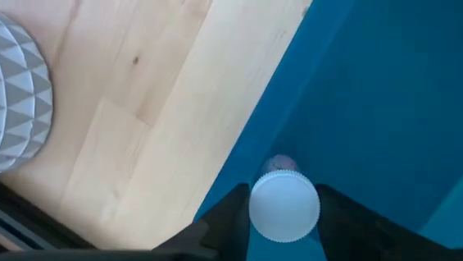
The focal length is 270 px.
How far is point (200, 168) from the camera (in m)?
0.185
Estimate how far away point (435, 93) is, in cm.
15.1
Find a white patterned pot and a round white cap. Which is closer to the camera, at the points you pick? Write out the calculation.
White patterned pot: at (19, 98), depth ~ 17.2 cm
Round white cap: at (283, 208), depth ~ 10.0 cm
Compare the depths: 10.0 < 17.2
Closer to the camera: round white cap
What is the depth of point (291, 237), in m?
0.103
